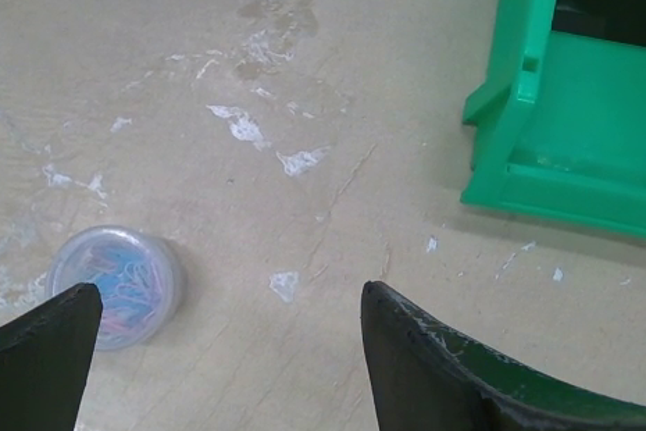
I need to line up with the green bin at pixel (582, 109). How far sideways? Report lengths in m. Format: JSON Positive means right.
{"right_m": 0.195}

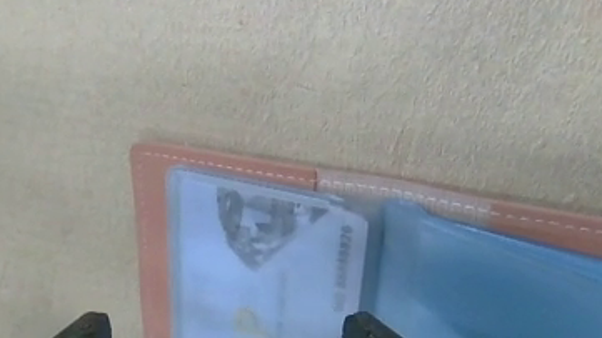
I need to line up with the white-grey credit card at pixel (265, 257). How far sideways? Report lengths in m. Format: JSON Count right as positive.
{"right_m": 0.011}

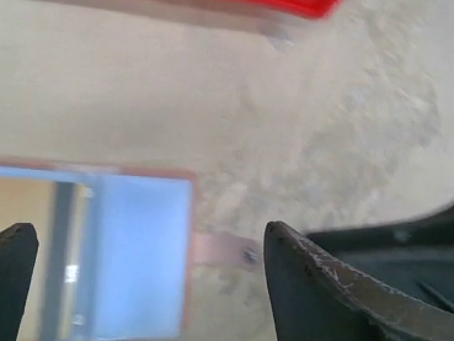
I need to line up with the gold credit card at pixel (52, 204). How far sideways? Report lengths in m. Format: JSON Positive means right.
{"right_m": -0.059}

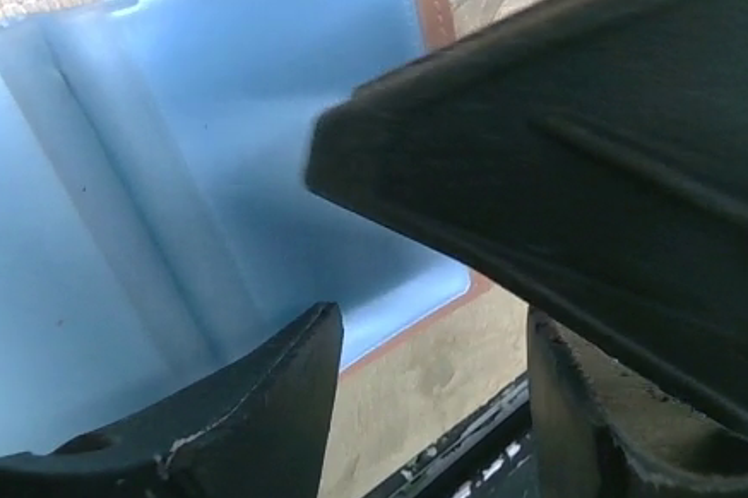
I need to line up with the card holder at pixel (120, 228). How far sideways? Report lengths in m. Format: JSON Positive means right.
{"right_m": -0.055}

